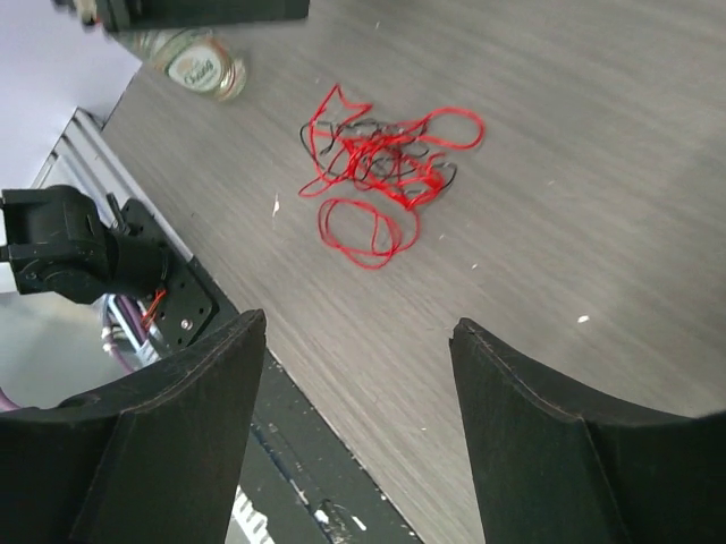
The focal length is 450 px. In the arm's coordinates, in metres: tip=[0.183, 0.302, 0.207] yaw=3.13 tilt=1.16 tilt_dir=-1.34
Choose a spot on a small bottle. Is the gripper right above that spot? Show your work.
Small bottle: pixel (190, 56)
Spot straight below the gripper: (487, 349)
Offset right in the image ≈ -0.233 m
Offset up in the image ≈ 0.263 m
Image right, in the arm's axes = (cos(yaw), sin(yaw)) = (cos(3.13), sin(3.13)) = (-1.000, 0.012)
Image up, in the arm's axes = (-sin(yaw), cos(yaw)) = (-0.012, -1.000)
Move = offset right · image right + offset up · image up = -0.233 · (-1.000, 0.012) + 0.263 · (-0.012, -1.000) = (0.230, -0.266) m
Goal = tip + move = (0.183, 0.302) + (0.230, -0.266) = (0.413, 0.036) m
Length of the move = √(0.230² + (-0.266)²) = 0.352 m
Lined up (within 0.02 m)? 0.352 ≥ 0.02, so no
